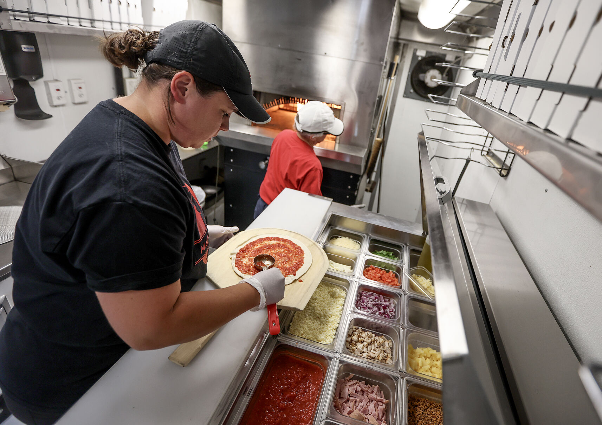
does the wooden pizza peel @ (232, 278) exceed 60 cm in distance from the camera Yes.
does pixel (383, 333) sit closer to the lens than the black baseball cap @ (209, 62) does No.
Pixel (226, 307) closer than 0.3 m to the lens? No.
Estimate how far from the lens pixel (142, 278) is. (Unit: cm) 65.3
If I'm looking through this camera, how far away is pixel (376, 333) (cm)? 117.3
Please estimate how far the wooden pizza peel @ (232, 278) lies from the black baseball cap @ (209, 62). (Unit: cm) 63.0
